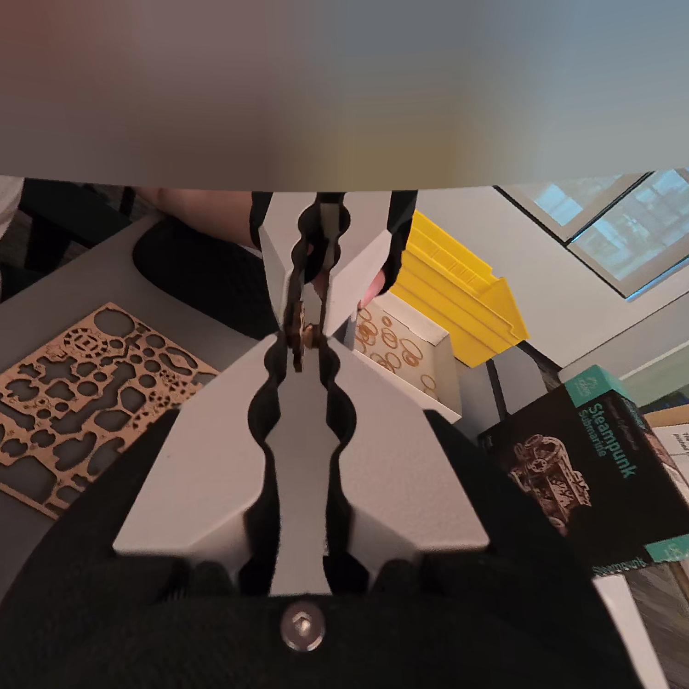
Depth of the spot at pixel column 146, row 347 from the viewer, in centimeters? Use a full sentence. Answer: From where the picture was taken, the spot at pixel column 146, row 347 is about 30.4 cm away.
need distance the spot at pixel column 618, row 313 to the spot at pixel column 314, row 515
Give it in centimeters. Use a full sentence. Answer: Taking depth into account, the spot at pixel column 618, row 313 and the spot at pixel column 314, row 515 are 362.1 cm apart.
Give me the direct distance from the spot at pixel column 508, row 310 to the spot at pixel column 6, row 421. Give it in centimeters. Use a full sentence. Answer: A string stretched from the spot at pixel column 508, row 310 to the spot at pixel column 6, row 421 would measure 69.9 cm.
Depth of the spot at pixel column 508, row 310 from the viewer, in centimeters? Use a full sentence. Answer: Seen from the camera, the spot at pixel column 508, row 310 lies at a depth of 69.2 cm.
